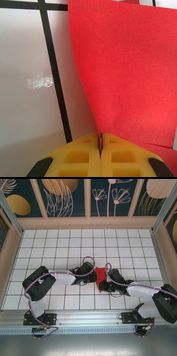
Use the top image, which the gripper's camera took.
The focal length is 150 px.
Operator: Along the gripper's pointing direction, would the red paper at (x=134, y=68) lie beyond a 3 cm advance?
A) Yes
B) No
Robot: A
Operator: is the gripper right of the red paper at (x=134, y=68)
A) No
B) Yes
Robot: A
